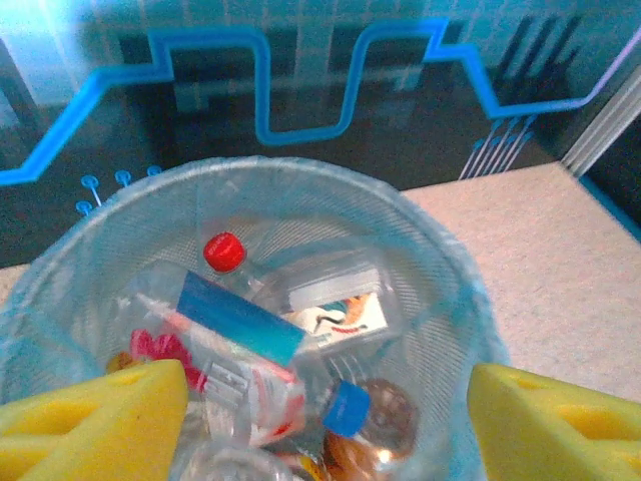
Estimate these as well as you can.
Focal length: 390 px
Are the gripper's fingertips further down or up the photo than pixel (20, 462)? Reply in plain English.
The gripper's fingertips are further up in the photo.
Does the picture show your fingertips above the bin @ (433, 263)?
No.
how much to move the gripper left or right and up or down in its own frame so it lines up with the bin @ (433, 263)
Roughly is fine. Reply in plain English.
To line the gripper up with the bin @ (433, 263) in its own frame, it should move 3 inches to the right and 2 inches down.
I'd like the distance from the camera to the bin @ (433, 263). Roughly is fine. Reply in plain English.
Along the camera's viewing axis, the bin @ (433, 263) is 10 inches out.
